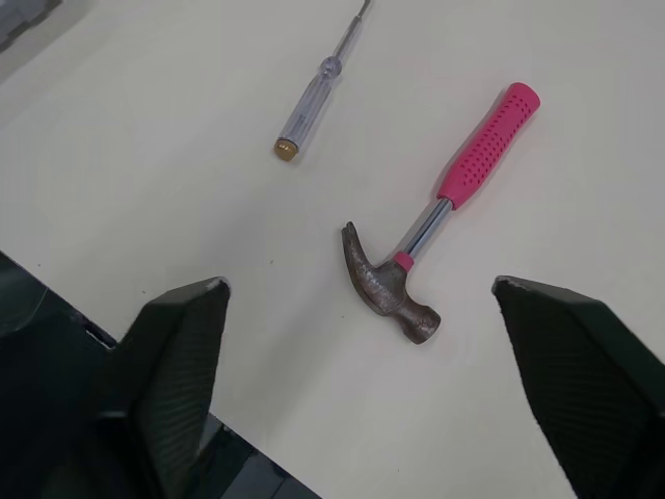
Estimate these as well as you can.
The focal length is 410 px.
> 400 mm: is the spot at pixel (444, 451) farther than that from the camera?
No
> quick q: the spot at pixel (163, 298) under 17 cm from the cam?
Yes
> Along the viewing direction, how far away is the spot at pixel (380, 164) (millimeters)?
Roughly 245 mm
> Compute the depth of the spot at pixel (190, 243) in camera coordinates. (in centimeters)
Roughly 21.6 cm
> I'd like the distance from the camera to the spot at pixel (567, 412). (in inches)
Roughly 2.9 in
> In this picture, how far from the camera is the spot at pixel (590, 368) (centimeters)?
Roughly 6.7 cm
